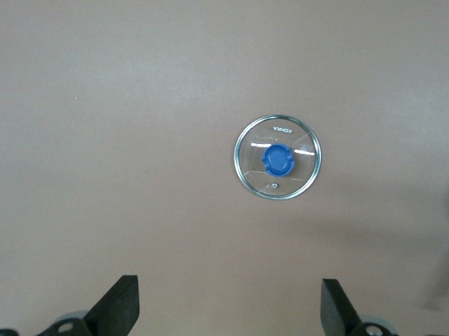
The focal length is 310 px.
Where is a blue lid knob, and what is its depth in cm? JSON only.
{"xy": [278, 160], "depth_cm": 56.9}
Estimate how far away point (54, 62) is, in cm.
61.7
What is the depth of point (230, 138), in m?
0.63
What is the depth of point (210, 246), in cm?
66.6
